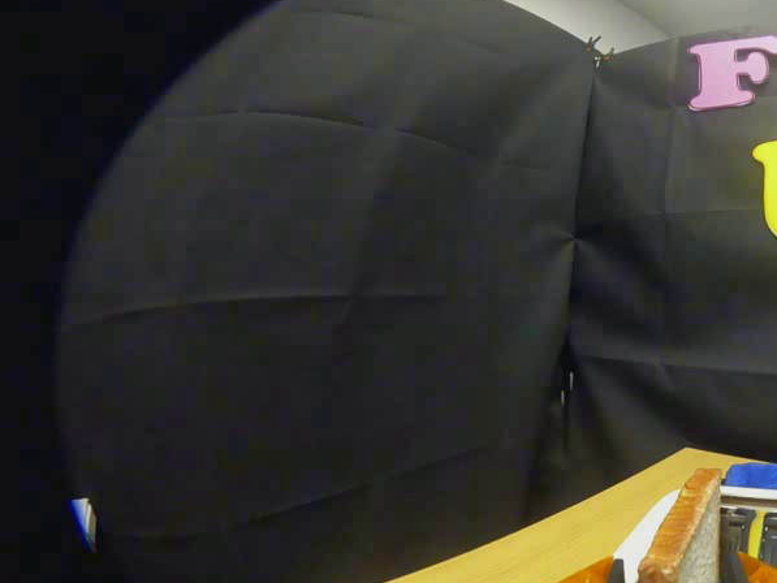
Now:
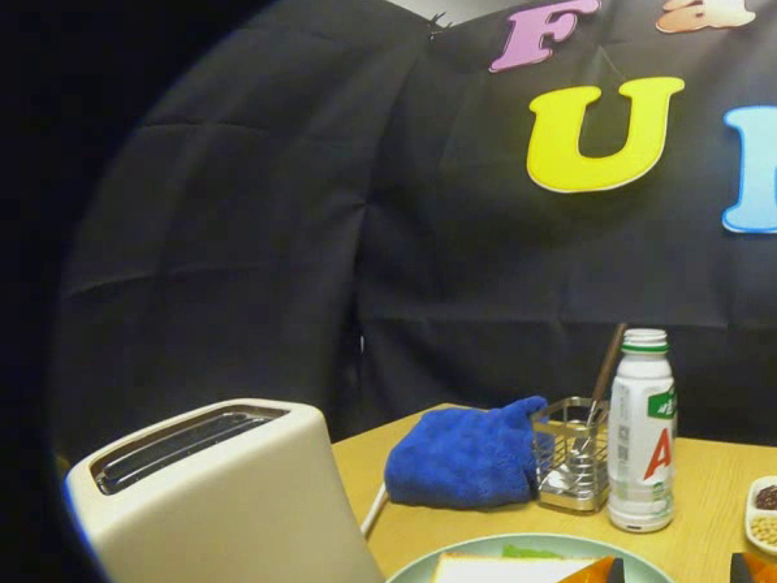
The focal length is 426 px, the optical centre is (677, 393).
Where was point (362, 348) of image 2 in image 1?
[572, 385]
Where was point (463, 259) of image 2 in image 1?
[706, 307]
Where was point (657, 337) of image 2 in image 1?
out of view
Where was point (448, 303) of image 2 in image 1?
[689, 350]
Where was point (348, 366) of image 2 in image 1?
[553, 402]
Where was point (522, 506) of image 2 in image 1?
out of view
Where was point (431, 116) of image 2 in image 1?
[635, 154]
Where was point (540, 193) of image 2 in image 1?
out of view
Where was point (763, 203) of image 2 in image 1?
out of view
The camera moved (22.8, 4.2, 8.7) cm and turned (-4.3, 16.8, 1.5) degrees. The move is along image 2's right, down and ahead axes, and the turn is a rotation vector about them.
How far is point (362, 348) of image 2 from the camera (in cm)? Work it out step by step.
Match in image 1: (572, 385)
Lens distortion: too large to triangulate
Depth ≈ 82.0 cm
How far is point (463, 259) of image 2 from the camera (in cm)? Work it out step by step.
Match in image 1: (706, 307)
Lens distortion: too large to triangulate
Depth ≈ 72.7 cm
